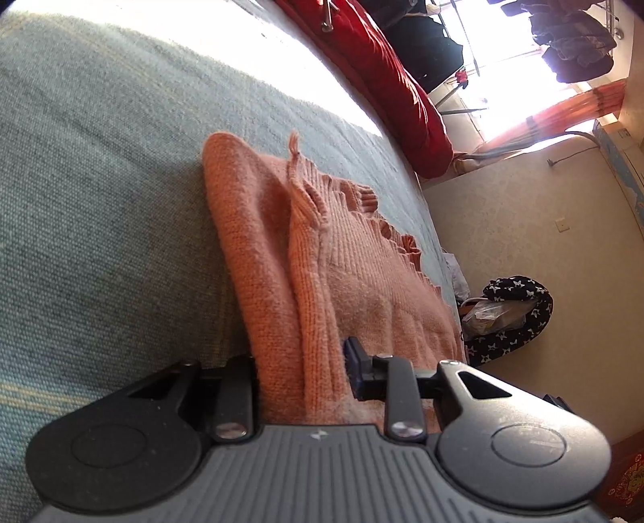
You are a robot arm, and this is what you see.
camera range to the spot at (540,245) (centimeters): 152
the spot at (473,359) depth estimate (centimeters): 131
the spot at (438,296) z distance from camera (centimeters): 43
